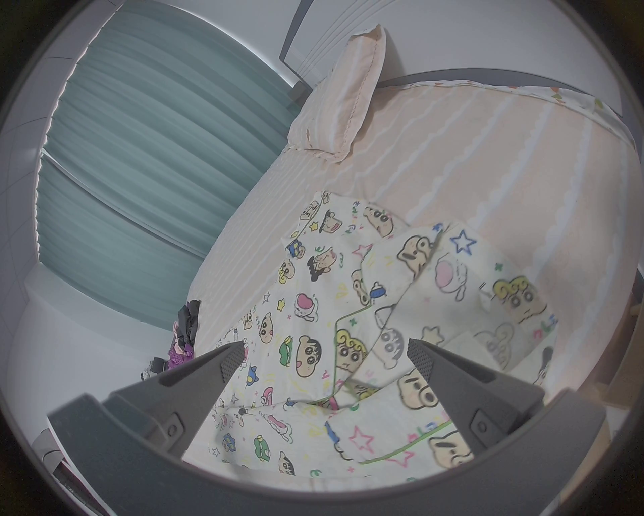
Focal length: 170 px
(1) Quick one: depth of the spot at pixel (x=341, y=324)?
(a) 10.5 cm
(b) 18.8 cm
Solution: b
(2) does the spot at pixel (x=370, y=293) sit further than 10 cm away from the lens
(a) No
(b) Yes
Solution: b
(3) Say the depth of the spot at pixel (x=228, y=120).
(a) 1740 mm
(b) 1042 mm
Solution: b
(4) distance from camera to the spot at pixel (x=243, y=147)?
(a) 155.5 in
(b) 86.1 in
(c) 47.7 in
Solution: c
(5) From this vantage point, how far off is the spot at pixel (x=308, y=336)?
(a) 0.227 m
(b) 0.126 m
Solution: a
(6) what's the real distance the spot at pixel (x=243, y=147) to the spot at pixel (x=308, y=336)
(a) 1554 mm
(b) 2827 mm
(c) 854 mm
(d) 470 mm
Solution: a
